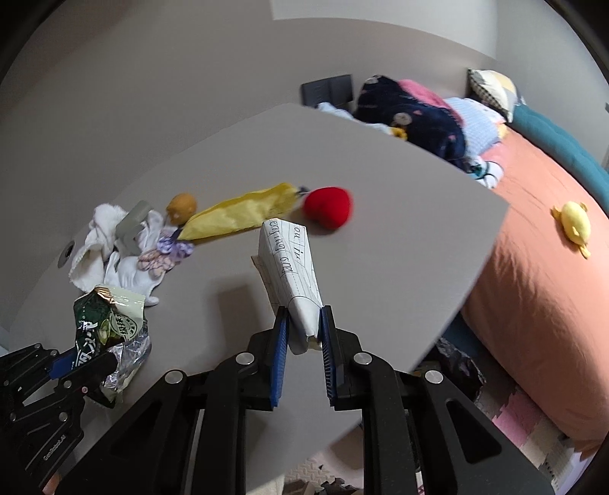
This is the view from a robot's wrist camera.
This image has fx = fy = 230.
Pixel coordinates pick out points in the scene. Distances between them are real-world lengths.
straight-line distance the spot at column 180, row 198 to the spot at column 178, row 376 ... 23.2 centimetres
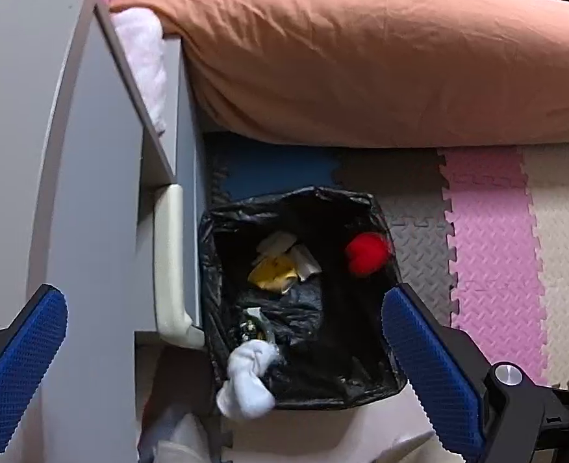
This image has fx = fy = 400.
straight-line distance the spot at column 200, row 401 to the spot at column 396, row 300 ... 80.9 centimetres
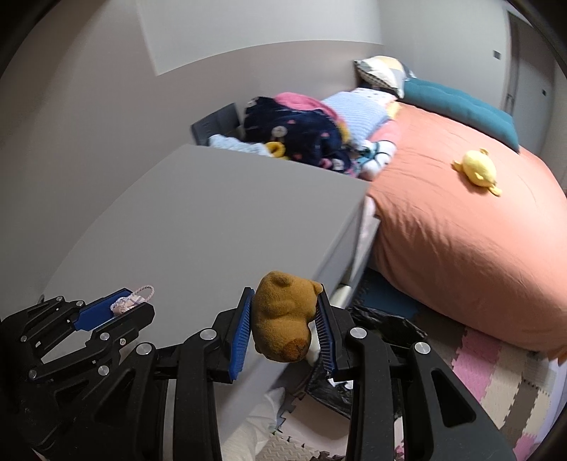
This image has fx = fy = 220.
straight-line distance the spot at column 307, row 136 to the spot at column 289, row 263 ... 37.9 centimetres
